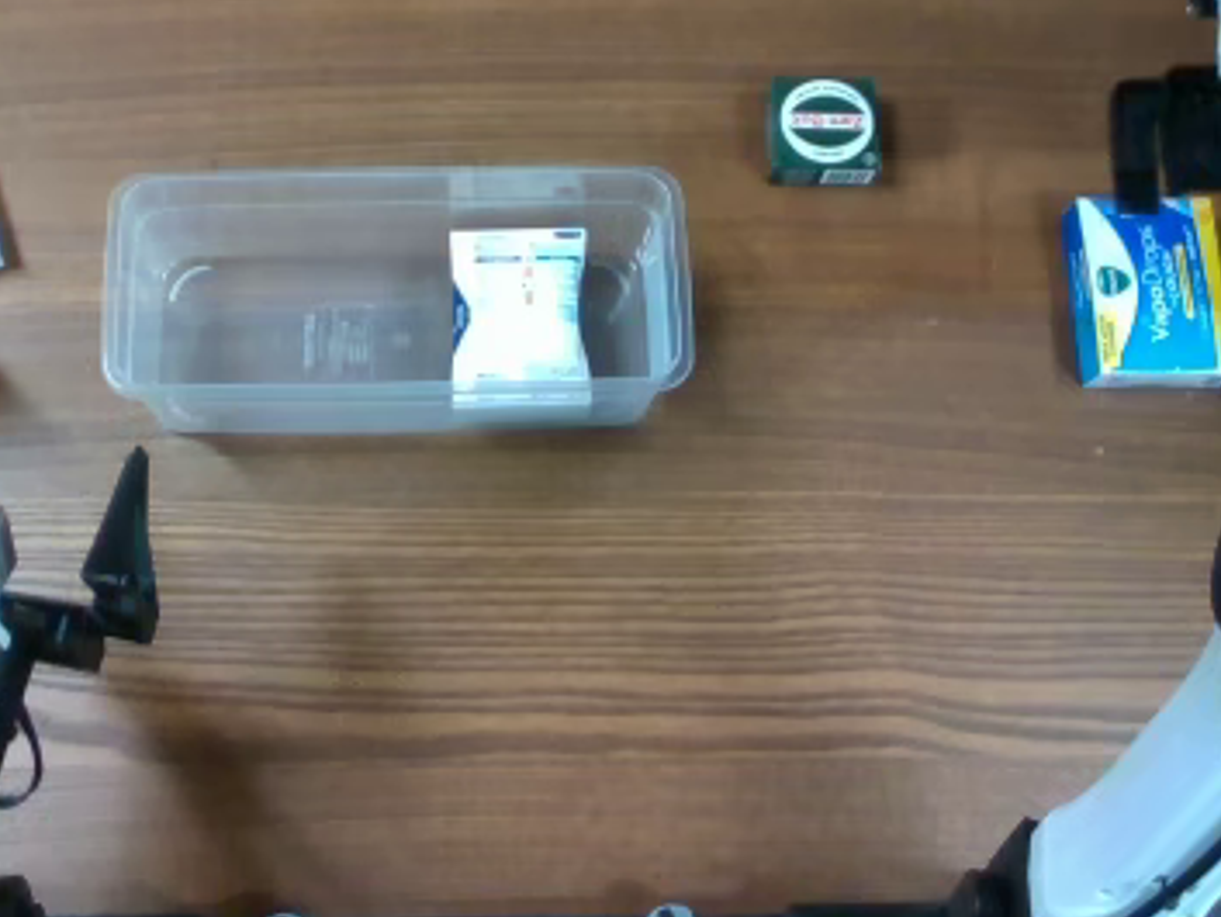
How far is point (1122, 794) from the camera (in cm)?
63.9
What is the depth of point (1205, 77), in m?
0.777
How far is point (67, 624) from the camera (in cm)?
67.9
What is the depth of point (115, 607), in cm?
69.9
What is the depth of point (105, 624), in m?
0.720
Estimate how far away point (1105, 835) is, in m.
0.645
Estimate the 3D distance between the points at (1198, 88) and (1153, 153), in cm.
3.7
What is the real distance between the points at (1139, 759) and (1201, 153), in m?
0.310
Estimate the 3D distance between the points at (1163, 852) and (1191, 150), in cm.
34.5
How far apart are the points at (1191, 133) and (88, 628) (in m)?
0.580
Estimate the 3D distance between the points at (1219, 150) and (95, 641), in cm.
58.6
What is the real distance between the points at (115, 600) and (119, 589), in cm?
1.9
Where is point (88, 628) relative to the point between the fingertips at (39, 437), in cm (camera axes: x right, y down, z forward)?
2.8, 8.6, -2.2
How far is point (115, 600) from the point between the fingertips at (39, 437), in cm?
9.6
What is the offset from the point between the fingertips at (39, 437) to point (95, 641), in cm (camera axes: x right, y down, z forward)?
3.2, 9.2, -2.5
